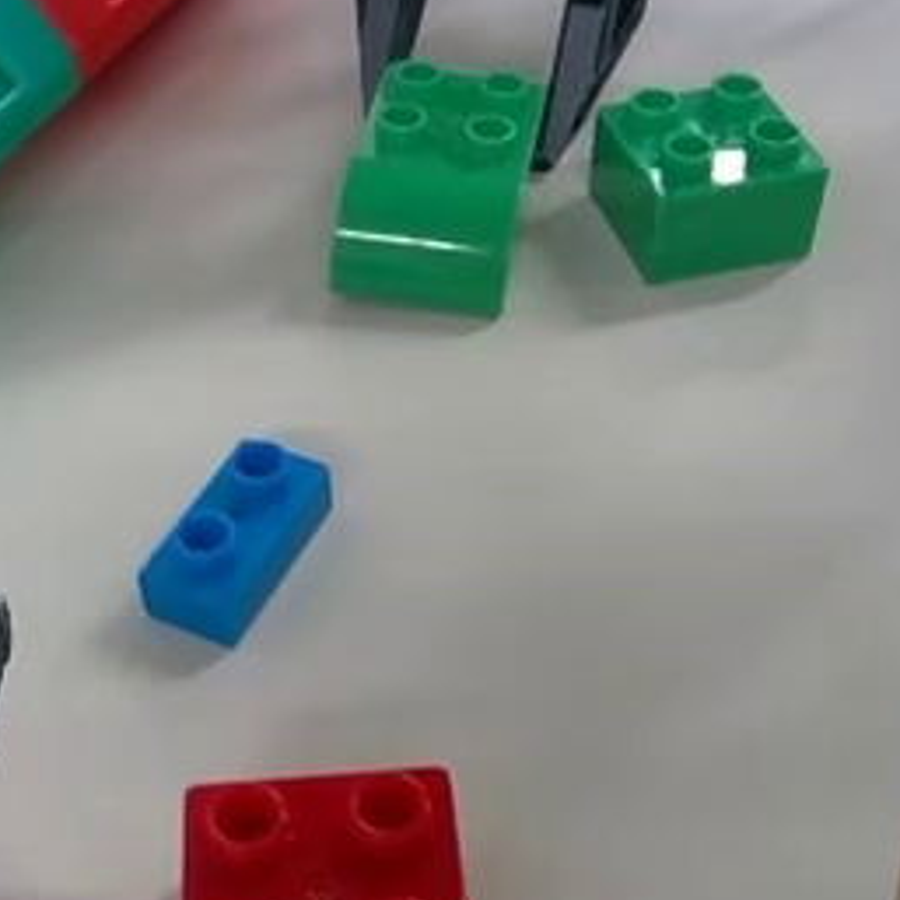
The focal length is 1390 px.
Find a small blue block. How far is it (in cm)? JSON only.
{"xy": [239, 541], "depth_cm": 19.7}
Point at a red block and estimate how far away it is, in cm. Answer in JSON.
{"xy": [323, 894], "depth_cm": 14.9}
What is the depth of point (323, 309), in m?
0.244
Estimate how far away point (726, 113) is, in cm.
25.1
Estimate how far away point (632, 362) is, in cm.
23.0
